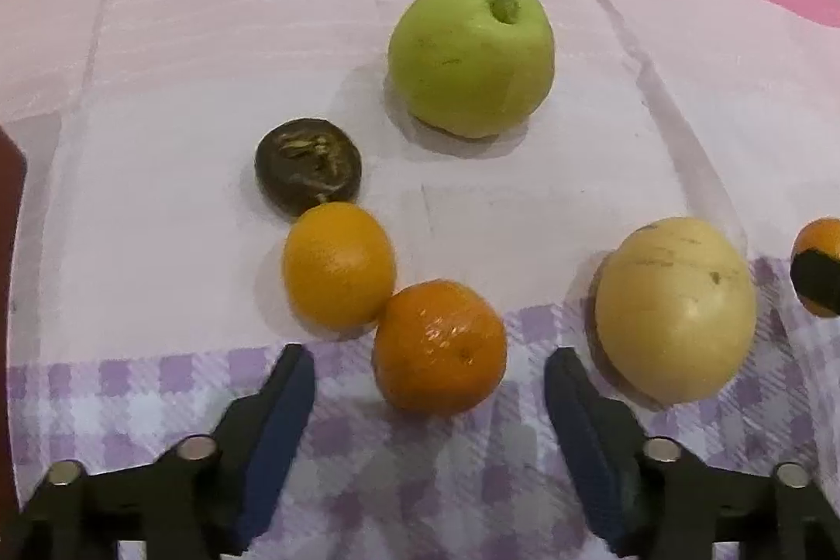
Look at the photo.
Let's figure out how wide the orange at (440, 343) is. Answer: roughly 3.9 centimetres
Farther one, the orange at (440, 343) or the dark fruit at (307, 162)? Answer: the dark fruit
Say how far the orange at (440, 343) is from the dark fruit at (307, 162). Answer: roughly 7.6 centimetres
